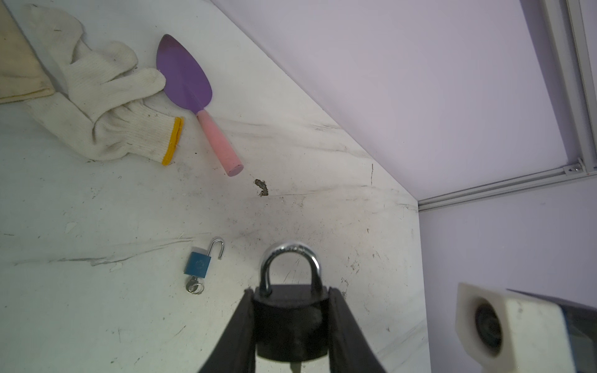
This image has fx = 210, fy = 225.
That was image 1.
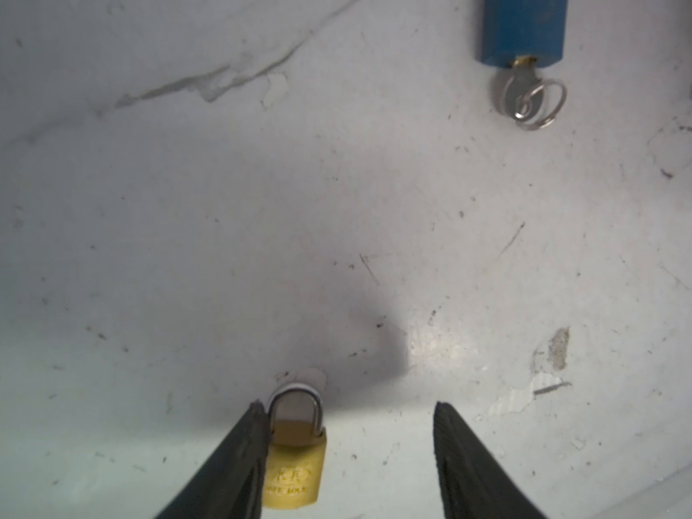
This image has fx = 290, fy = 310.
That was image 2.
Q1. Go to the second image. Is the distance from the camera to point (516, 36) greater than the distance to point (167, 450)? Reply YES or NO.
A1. NO.

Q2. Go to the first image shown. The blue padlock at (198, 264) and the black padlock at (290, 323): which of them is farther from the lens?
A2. The blue padlock.

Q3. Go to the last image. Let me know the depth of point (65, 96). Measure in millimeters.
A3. 82 millimetres.

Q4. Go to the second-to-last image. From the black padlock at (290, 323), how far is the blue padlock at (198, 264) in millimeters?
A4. 215 millimetres.

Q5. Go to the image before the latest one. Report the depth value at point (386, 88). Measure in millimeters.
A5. 481 millimetres.

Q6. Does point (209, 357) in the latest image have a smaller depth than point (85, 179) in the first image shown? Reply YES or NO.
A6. YES.

